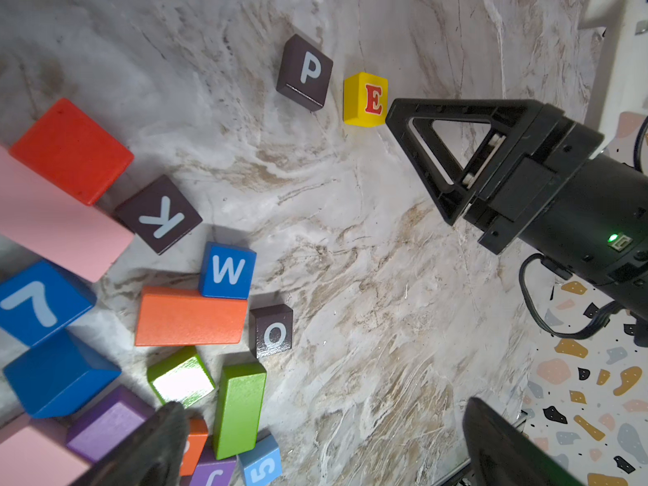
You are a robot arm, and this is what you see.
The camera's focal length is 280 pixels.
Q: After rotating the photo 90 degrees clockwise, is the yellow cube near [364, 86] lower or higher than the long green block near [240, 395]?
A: lower
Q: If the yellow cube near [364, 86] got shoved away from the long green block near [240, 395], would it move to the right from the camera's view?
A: yes
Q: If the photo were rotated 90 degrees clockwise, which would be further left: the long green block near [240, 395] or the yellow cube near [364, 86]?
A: the long green block
